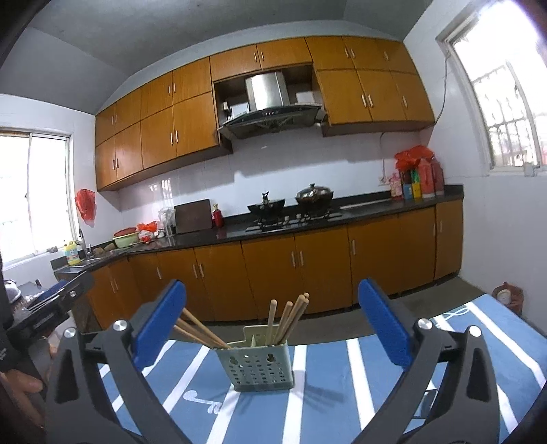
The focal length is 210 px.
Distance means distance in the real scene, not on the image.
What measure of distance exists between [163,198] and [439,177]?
279.6cm

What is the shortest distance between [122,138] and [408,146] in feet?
9.773

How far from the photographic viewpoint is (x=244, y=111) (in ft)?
6.073

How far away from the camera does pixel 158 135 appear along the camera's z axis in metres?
1.606

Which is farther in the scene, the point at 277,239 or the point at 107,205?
the point at 107,205

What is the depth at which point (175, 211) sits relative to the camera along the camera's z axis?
6.599ft

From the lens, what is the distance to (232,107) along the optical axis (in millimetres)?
1858

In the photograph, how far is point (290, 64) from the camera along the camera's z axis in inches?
56.23

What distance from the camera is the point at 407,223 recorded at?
52.88 inches

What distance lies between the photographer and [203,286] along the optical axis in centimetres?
154.5

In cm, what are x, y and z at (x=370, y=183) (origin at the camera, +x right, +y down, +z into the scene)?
(95.2, -37.7, 186.5)

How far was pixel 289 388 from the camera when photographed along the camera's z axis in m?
0.331

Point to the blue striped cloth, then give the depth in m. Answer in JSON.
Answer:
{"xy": [342, 383], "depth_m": 0.317}

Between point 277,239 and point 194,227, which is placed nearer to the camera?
point 277,239

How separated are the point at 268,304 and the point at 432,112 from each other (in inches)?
90.25

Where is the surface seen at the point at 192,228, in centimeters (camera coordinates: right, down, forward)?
(-80.8, 5.6, 200.8)

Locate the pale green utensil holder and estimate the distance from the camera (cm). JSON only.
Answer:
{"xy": [261, 363], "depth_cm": 31.7}

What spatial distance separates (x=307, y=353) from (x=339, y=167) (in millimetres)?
1759

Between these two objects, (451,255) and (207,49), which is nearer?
(451,255)
